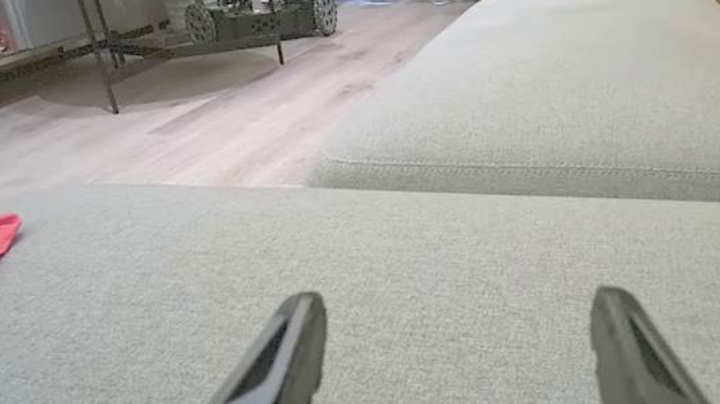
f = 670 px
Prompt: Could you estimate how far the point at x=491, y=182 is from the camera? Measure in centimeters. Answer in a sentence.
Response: Relative to the camera, the point at x=491, y=182 sits at a depth of 64.8cm.

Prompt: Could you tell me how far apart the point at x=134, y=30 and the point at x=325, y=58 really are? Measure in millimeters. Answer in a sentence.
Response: Measured point to point, the point at x=134, y=30 and the point at x=325, y=58 are 1164mm apart.

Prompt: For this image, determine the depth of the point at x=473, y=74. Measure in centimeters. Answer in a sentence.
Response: The point at x=473, y=74 sits 82.9cm from the camera.

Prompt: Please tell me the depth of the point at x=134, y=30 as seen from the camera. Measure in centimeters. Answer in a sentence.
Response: Relative to the camera, the point at x=134, y=30 sits at a depth of 327.3cm.

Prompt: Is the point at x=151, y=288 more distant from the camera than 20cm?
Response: Yes.

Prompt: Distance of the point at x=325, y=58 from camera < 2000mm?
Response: No.

